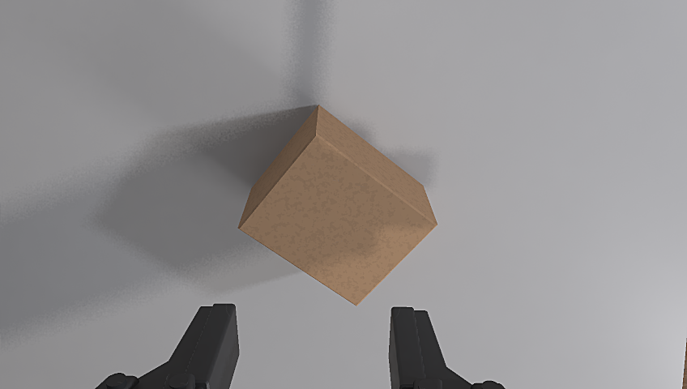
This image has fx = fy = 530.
Query: Tell me whether the surface at 355,110 sits left of the fingers. (Y/N)
Result: N
Query: Up or down relative to the camera picture to get the arm pointing at the surface at 355,110?
Result: Up
Query: Please say whether the surface at 40,307 lies to the right of the robot's hand. (Y/N)
Result: N
